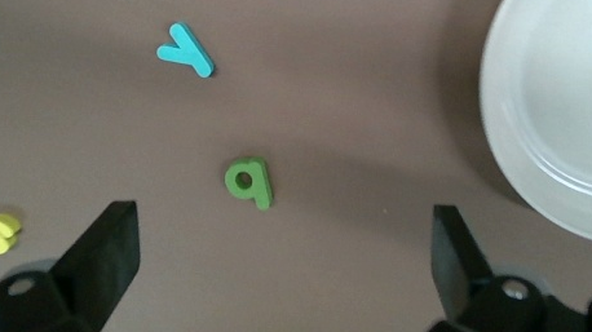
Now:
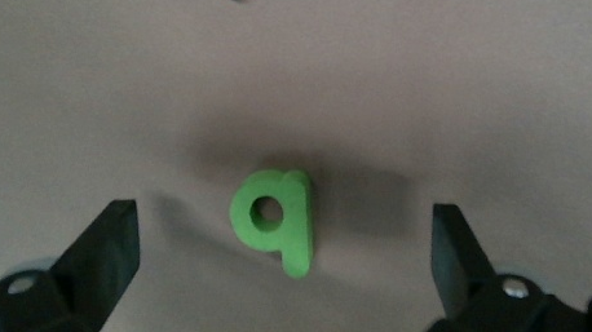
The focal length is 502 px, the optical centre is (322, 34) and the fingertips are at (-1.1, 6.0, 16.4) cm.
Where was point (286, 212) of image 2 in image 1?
[253, 179]
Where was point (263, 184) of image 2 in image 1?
[239, 165]
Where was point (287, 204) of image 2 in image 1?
[253, 175]
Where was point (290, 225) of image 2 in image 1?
[256, 185]
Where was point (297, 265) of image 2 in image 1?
[264, 204]
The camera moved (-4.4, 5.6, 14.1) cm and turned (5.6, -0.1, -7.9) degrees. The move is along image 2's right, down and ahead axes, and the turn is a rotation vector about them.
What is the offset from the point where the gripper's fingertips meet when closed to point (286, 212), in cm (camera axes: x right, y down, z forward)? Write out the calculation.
Match in image 1: (253, 179)
Lens distortion: small
With the camera's turn undone = (253, 179) rotated by (-5.6, 0.1, 7.9) degrees = (228, 222)
Disparity in x = 228 - 286 = -58 px
Pixels from centre = 228 - 322 = -94 px
Depth = (focal length × move right - pixels from centre × move ahead) / disparity = (502 × (-4.4) - (-94) × 14.1) / (-58) = (-2208.8 - (-1325.4)) / (-58) = -883.4 / (-58) = 15.2 cm
Right of the camera = (x - centre x) × depth / focal length = (286 - 322) × 15.2 / 502 = -1.1 cm
Down from the camera = (y - centre y) × depth / focal length = (212 - 34) × 15.2 / 502 = 5.4 cm
Offset = (right, down, depth) - fingertips = (-1.1, 5.4, 15.2) - (-1.1, 6.0, 16.4) = (0.0, -0.6, -1.2) cm
Between the fingers? yes
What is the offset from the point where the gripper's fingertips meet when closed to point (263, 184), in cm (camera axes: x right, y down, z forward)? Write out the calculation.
Match in image 1: (239, 165)
Lens distortion: small
With the camera's turn undone = (239, 165) rotated by (-5.6, 0.1, 7.9) degrees = (216, 206)
Disparity in x = 216 - 263 = -47 px
Pixels from centre = 216 - 322 = -106 px
Depth = (focal length × move right - pixels from centre × move ahead) / disparity = (502 × (-4.4) - (-106) × 14.1) / (-47) = (-2208.8 - (-1494.6)) / (-47) = -714.2 / (-47) = 15.2 cm
Right of the camera = (x - centre x) × depth / focal length = (263 - 322) × 15.2 / 502 = -1.8 cm
Down from the camera = (y - centre y) × depth / focal length = (184 - 34) × 15.2 / 502 = 4.5 cm
Offset = (right, down, depth) - fingertips = (-1.8, 4.5, 15.2) - (-1.1, 6.0, 16.4) = (-0.7, -1.5, -1.2) cm
Between the fingers? maybe
